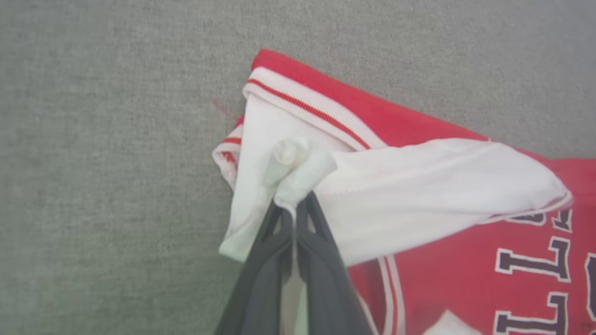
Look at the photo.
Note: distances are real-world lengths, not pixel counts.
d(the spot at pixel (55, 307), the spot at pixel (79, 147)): 6.3 centimeters
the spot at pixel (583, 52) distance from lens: 26.8 centimeters
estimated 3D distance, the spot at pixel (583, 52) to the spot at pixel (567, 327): 26.3 centimeters
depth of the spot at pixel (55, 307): 10.4 centimeters
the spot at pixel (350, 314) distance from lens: 6.0 centimeters
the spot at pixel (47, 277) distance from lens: 10.6 centimeters
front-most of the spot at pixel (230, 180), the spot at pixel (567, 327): the spot at pixel (230, 180)
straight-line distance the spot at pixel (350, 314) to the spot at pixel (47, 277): 11.5 centimeters
